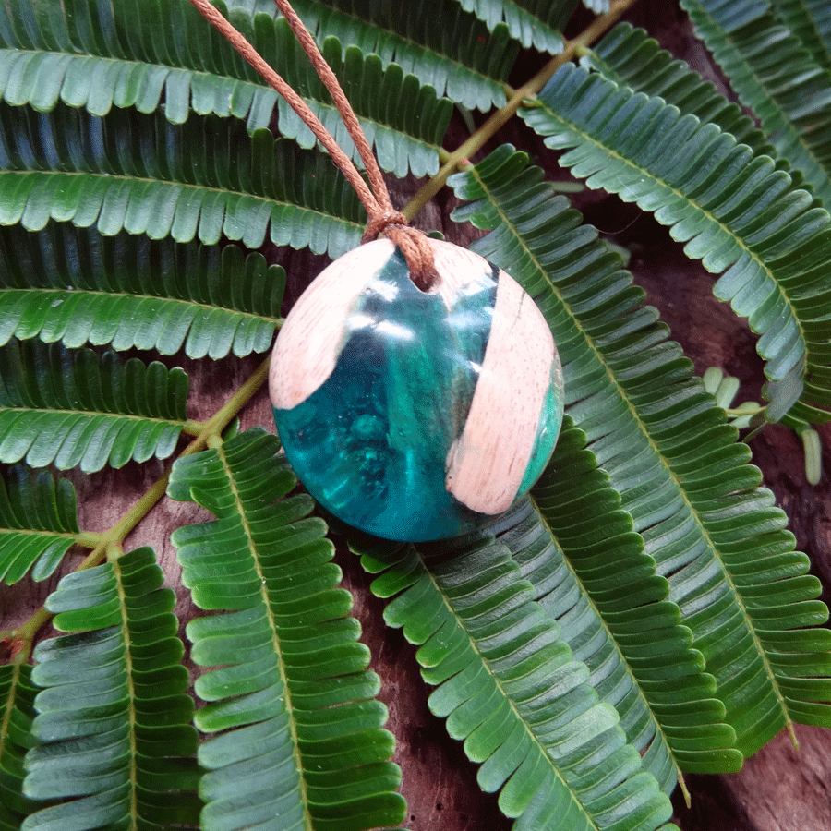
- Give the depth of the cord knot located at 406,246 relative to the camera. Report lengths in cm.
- About 12.5 cm.
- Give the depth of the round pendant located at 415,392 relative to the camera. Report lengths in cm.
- About 12.0 cm.
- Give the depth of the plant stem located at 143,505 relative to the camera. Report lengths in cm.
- About 13.8 cm.
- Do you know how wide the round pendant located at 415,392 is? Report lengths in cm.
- About 3.7 cm.
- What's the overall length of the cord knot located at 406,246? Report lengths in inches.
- About 0.5 in.
